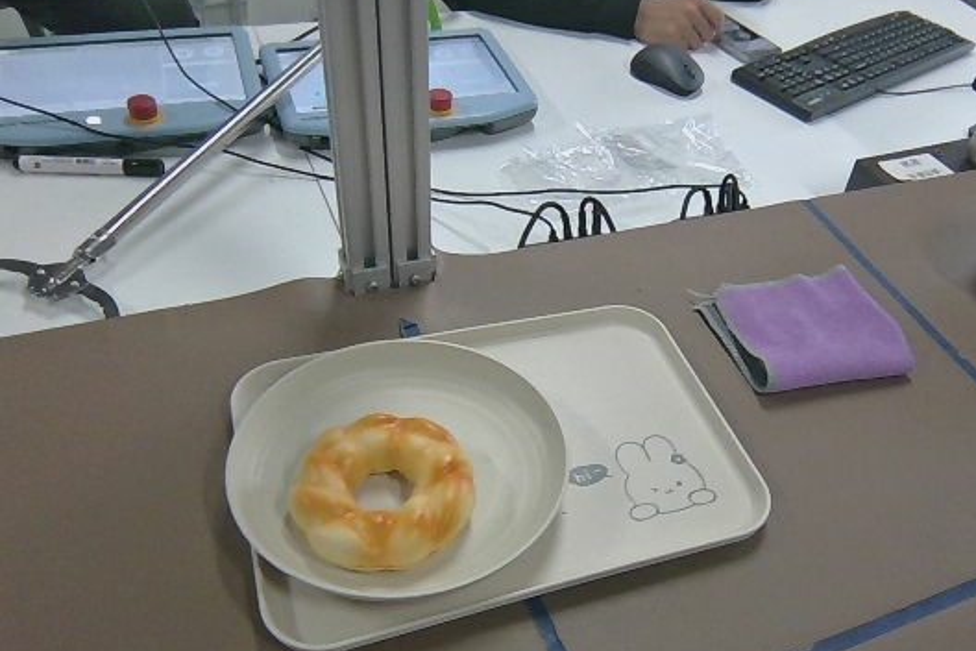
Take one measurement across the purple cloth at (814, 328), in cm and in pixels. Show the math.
True size ≈ 13.3 cm
Edge pixels: (724, 340), (890, 318)
Size in the image = √((890 − 724)² + (340 − 318)²) = 167 px
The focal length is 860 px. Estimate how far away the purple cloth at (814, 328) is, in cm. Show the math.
Distance from the camera = focal length × true size / size in the image = 860 × 13.3 / 167 = 68.5 cm
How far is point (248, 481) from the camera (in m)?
0.492
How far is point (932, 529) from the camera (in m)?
0.556
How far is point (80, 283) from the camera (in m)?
0.754
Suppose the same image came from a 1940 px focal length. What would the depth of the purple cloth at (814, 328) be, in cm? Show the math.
Distance from the camera = focal length × true size / size in the image = 1940 × 13.3 / 167 = 154.5 cm
